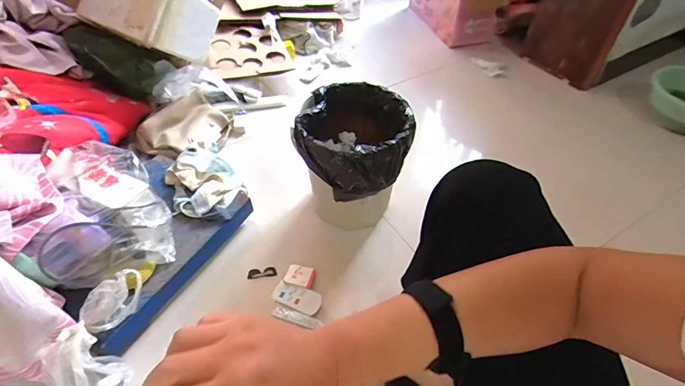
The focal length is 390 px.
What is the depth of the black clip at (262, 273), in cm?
85.7
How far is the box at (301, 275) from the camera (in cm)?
84.3
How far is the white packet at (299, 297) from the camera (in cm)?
81.0
